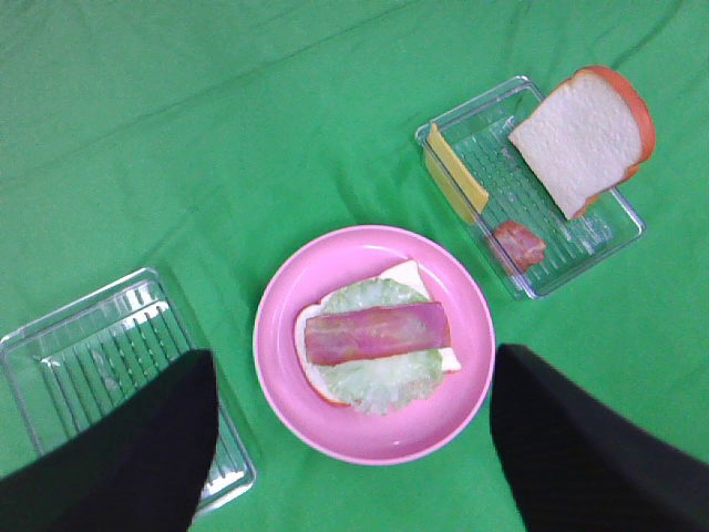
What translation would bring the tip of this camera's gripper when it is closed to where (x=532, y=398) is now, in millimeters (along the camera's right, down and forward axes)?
(32, -4, -23)

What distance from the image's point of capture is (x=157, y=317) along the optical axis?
49.4cm

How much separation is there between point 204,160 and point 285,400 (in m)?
0.249

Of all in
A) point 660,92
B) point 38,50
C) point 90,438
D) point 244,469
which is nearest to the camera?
point 90,438

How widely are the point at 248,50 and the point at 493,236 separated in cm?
32.8

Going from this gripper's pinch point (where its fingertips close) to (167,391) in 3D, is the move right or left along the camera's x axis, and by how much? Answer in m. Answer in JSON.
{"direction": "left", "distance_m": 0.032}

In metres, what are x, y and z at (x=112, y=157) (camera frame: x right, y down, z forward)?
(-0.236, -0.082, 0.541)

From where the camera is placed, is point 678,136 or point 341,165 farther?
point 678,136

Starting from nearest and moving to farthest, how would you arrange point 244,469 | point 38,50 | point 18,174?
point 244,469 < point 18,174 < point 38,50

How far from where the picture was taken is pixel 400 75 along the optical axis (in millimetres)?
598

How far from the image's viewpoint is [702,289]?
0.547 m

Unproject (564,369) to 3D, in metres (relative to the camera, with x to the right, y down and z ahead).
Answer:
(0.197, 0.119, 0.511)

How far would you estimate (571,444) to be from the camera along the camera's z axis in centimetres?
8.4

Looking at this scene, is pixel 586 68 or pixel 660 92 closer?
pixel 586 68

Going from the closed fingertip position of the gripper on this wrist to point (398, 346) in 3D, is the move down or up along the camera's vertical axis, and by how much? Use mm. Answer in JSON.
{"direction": "down", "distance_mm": 59}

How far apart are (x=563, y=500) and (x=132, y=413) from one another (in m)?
0.070

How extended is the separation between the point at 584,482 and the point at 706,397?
0.538 m

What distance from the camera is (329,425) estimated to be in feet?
1.530

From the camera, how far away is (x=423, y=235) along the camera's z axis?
0.541 meters

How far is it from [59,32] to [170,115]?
6.07 inches

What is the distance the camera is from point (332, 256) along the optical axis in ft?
1.679

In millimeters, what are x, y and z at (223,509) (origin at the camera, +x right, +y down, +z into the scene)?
(-106, 219, 452)

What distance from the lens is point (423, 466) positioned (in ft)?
1.557

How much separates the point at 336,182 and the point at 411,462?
271 mm

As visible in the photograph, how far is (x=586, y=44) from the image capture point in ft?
2.064

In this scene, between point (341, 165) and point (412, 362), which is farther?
point (341, 165)

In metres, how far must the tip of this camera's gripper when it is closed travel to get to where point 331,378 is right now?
0.355
